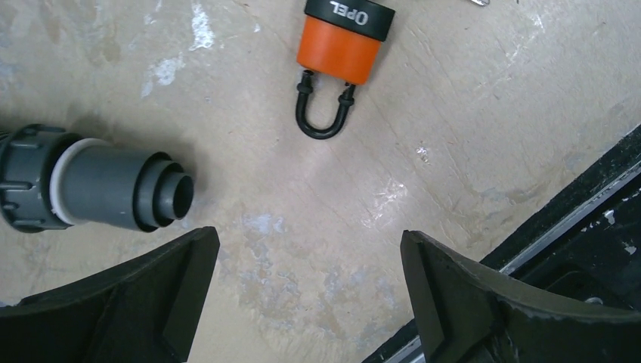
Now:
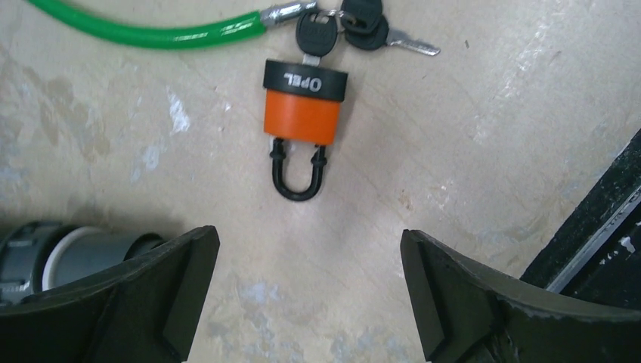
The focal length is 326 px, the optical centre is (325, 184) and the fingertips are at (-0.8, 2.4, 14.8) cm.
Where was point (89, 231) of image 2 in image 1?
[94, 142]
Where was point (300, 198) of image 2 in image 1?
[319, 136]
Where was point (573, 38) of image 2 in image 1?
[621, 10]
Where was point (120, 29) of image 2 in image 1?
out of view
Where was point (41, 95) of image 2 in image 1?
out of view
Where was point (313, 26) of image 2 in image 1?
out of view
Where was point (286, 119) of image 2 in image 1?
[321, 51]
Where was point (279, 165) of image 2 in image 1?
[304, 100]
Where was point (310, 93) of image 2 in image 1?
[353, 27]
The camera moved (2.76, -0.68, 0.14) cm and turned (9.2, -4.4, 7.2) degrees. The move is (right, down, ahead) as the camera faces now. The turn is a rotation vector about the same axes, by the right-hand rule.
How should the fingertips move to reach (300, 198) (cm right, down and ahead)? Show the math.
Match in image 1: (319, 136)
Lens distortion: small
Corrected for the turn = (319, 136) rotated by (-9.2, 4.4, -7.2) degrees = (341, 188)
Disparity in x = 341 − 300 = 41 px
Pixels from centre = 341 − 325 = 16 px
Depth = (focal length × move right − pixels from centre × move ahead) / disparity = (326 × 2.76 − 16 × 0.14) / 41 = (899.76 − 2.24) / 41 = 897.52 / 41 = 21.9 cm
Right of the camera = (x − centre x) × depth / focal length = (300 − 325) × 21.9 / 326 = -1.7 cm
Down from the camera = (y − centre y) × depth / focal length = (198 − 184) × 21.9 / 326 = 0.9 cm
Offset = (right, down, depth) − fingertips = (-1.7, 0.9, 21.9) − (-0.8, 2.4, 14.8) = (-0.9, -1.5, 7.1) cm
Between the fingers? no
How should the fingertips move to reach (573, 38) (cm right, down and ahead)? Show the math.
Match in image 1: (621, 10)
Lens distortion: small
Corrected for the turn = (621, 10) rotated by (-9.2, 4.4, -7.2) degrees = (622, 27)
Disparity in x = 622 − 573 = 49 px
Pixels from centre = 622 − 325 = 297 px
Depth = (focal length × move right − pixels from centre × move ahead) / disparity = (326 × 2.76 − 297 × 0.14) / 49 = (899.76 − 41.58) / 49 = 858.18 / 49 = 17.5 cm
Right of the camera ≈ 13.5 cm
Down from the camera ≈ -7.9 cm
Offset = (right, down, depth) − fingertips = (13.5, -7.9, 17.5) − (-0.8, 2.4, 14.8) = (14.3, -10.3, 2.7) cm
Between the fingers? no
